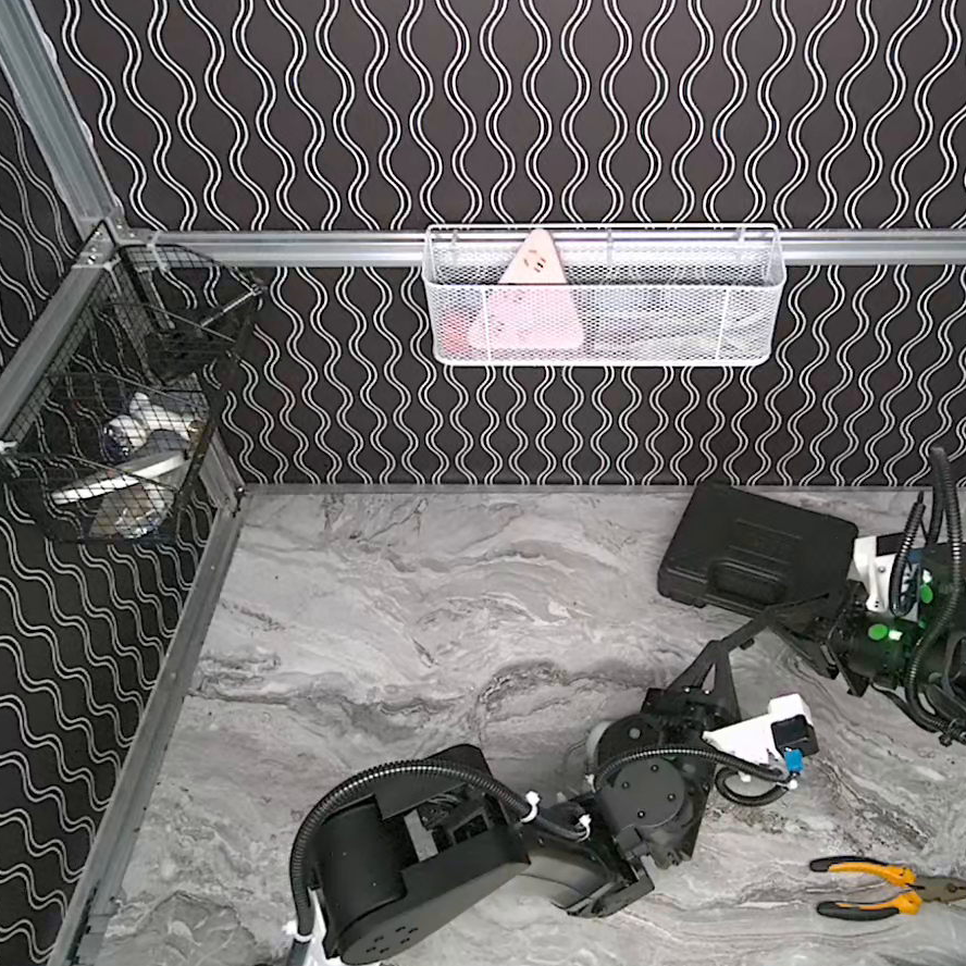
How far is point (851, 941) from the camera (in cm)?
83.1
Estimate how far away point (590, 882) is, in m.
0.639
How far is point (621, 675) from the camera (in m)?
1.031
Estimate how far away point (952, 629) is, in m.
0.617
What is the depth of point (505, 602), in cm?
110.5
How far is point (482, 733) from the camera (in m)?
0.977
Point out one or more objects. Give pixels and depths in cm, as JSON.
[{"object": "white twin-bell alarm clock", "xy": [653, 801], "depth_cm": 63.5}, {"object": "black plastic tool case", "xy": [731, 549], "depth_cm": 109.0}, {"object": "yellow-handled pliers", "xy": [916, 887], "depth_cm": 86.0}]
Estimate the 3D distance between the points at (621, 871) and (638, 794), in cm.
7.8
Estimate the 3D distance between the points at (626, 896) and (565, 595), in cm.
49.4
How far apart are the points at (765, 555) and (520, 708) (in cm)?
38.0
